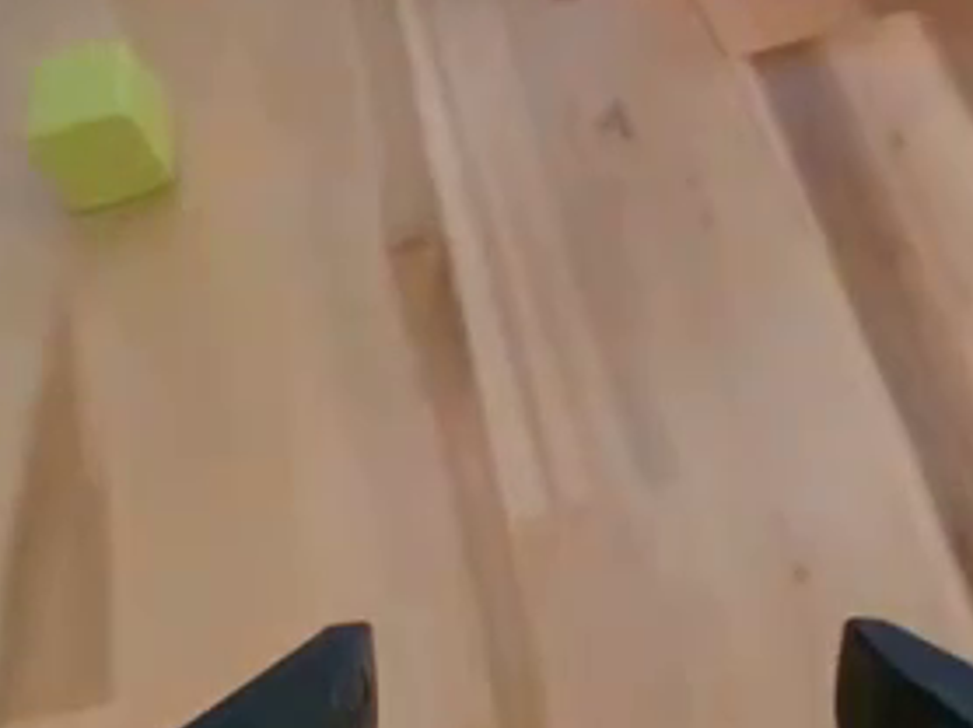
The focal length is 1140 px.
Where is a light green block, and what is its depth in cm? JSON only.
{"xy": [96, 127], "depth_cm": 29.0}
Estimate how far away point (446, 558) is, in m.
0.251
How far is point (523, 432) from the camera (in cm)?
26.1
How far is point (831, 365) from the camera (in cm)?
25.5
